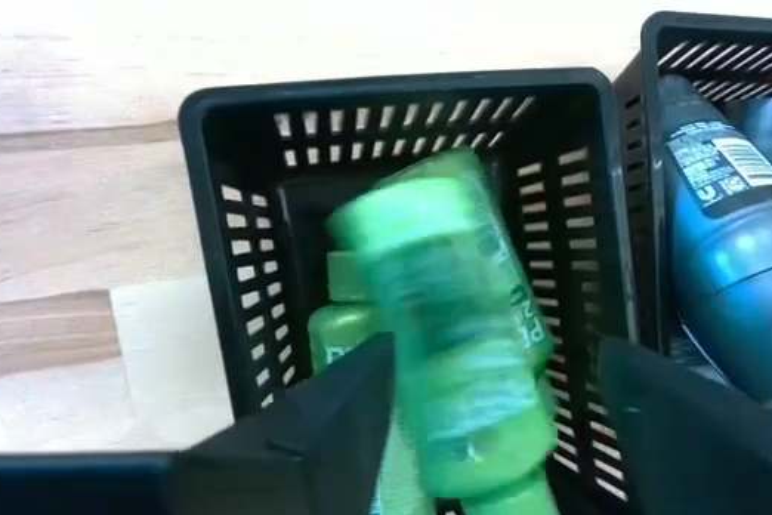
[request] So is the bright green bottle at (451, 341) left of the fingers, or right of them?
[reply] left
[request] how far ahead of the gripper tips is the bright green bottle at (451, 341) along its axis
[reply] Around 0.031 metres to go.
